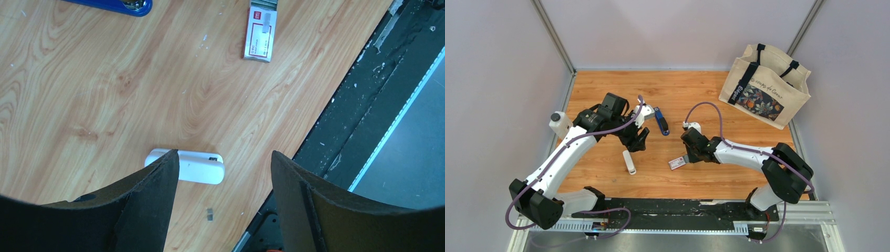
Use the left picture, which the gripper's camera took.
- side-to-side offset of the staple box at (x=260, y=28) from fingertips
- right: 1.8 inches
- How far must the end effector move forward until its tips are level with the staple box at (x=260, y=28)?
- 8.6 inches
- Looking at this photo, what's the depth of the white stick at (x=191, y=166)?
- 11.5 inches
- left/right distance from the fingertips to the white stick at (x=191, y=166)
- left: 1.7 inches
